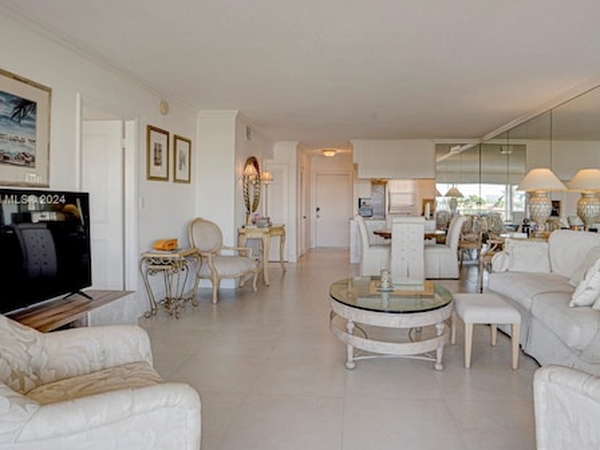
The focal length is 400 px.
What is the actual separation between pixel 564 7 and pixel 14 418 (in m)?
3.28

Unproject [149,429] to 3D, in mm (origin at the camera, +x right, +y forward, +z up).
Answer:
(-482, 1355, -655)

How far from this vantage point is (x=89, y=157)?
421cm

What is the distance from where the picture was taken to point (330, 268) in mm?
7238

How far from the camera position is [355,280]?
3.66 metres

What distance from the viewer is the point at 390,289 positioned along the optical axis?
3.21 m

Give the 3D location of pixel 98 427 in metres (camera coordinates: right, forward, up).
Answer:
(-0.62, 1.31, -0.62)

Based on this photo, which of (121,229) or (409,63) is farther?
(121,229)

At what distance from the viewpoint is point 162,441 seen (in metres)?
1.37

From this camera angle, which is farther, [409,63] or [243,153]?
[243,153]

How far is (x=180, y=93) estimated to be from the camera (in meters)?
4.57

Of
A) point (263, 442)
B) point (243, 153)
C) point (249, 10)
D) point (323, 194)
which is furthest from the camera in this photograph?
point (323, 194)

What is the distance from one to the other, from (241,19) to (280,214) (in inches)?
229

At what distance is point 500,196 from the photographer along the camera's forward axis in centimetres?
643

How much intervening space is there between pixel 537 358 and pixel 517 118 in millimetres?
3797

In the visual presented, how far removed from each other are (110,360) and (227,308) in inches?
108

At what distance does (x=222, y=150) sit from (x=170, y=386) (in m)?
4.47

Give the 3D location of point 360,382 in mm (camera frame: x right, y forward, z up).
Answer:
(412, 2686, -1040)

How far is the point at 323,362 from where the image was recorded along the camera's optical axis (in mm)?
3025

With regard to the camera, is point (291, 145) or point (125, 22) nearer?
point (125, 22)

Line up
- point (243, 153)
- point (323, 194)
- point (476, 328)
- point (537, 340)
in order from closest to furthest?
point (537, 340) < point (476, 328) < point (243, 153) < point (323, 194)

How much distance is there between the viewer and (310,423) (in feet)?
7.24

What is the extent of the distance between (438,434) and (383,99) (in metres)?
3.61
